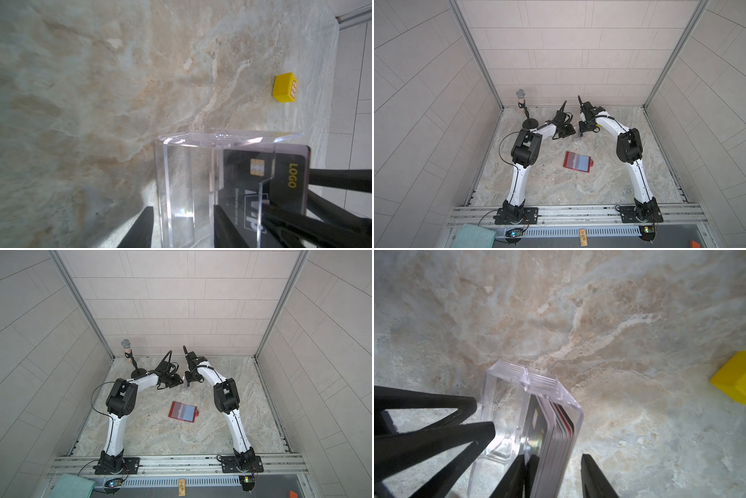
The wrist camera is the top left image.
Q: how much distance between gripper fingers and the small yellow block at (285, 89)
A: It measures 8 inches.
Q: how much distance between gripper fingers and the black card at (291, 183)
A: It measures 3 inches.
